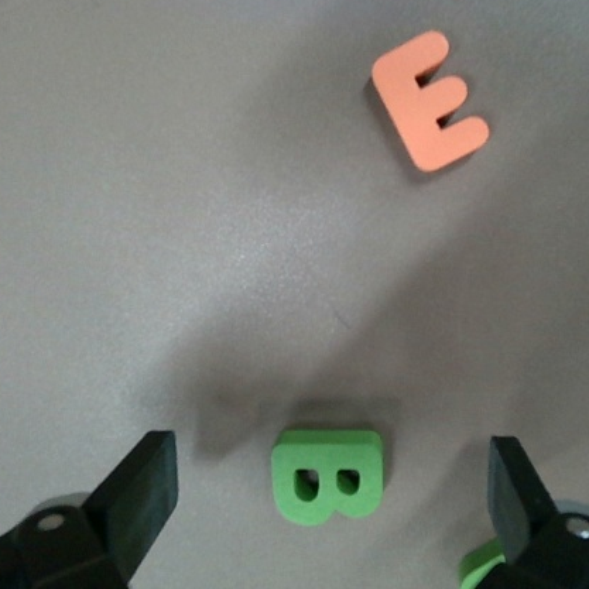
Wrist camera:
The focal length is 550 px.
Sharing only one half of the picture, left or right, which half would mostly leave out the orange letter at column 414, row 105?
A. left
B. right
A.
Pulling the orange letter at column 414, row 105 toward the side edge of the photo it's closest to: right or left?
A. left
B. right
B.
